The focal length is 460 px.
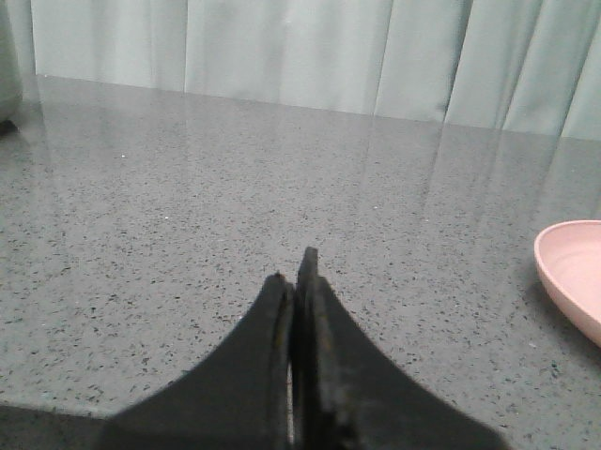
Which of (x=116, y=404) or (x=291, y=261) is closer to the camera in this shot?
(x=116, y=404)

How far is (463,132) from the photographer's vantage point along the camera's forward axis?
2.323 ft

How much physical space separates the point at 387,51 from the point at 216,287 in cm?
56.7

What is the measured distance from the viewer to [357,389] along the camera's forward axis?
68mm

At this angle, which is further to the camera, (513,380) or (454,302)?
(454,302)

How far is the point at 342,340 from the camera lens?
3.35 inches

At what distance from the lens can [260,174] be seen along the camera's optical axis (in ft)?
1.483

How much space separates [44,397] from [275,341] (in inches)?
5.97

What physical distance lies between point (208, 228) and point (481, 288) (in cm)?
19.2

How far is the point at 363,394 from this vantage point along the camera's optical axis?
0.219ft

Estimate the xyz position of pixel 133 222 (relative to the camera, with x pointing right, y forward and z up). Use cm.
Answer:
(-12.1, 33.4, -1.3)

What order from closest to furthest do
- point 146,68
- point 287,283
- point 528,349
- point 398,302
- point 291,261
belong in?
1. point 287,283
2. point 528,349
3. point 398,302
4. point 291,261
5. point 146,68

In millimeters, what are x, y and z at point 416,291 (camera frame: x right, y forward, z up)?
(72, 288, -54)

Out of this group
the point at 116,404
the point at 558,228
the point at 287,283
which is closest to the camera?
the point at 287,283

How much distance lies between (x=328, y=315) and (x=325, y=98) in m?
0.699

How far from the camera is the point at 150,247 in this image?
0.305 m

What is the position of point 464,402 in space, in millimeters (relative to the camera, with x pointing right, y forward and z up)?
(73, 209, -90)

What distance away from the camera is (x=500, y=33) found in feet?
2.298

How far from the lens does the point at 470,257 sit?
336 mm

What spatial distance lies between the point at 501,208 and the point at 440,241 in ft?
0.371

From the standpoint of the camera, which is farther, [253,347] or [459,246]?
[459,246]

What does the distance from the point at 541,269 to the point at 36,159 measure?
1.390 ft

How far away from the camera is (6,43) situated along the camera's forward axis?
0.471 m
